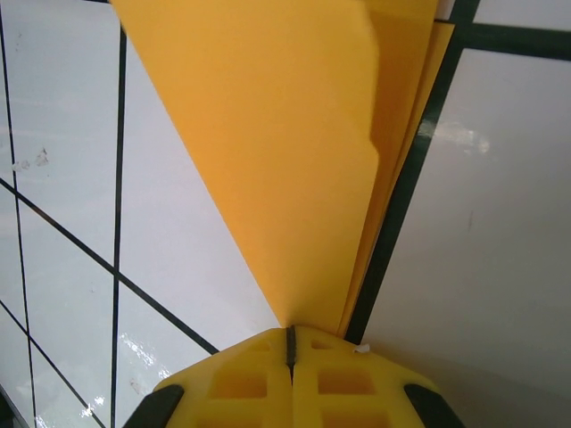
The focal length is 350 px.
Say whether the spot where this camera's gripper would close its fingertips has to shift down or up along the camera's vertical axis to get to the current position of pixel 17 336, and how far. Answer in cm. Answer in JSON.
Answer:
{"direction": "down", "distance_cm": 4.9}

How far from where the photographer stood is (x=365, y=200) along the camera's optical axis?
7.2cm

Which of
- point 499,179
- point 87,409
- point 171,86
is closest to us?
point 499,179

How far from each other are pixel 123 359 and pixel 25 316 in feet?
0.387

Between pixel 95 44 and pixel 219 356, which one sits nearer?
pixel 219 356

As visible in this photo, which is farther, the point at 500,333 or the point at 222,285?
the point at 222,285

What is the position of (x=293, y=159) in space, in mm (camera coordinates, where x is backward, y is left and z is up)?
(-79, -2, 13)

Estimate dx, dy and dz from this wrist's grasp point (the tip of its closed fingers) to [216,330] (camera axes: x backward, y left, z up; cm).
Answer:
(-2.1, 2.4, -0.2)

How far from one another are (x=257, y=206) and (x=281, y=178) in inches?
0.44

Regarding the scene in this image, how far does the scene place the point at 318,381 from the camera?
0.216 feet

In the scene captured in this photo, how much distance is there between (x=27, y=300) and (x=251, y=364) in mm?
215

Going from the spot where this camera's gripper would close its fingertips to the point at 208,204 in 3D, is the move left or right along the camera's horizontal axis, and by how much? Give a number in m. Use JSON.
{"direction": "left", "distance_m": 0.025}

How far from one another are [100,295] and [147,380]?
0.141 ft

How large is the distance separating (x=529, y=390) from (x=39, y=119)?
19.8 cm

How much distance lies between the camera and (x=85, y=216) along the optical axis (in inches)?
5.94

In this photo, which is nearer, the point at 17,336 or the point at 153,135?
the point at 153,135

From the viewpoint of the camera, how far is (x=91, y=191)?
144 millimetres

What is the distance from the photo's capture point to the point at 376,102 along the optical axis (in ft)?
0.216

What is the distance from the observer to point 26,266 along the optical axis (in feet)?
0.675

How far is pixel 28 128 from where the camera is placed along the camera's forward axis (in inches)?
6.57

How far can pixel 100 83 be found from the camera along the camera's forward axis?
0.125 meters

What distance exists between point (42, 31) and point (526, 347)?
0.190 meters

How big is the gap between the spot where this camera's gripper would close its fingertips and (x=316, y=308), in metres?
0.015

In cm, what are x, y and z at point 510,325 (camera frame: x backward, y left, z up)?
(-6.4, -4.1, -2.0)

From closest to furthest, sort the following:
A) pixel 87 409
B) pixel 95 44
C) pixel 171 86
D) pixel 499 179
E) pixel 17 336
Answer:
pixel 499 179, pixel 171 86, pixel 95 44, pixel 87 409, pixel 17 336

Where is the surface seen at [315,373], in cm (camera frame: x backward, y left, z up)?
(-6.7, -0.6, -3.0)

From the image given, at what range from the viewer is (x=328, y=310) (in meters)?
0.085
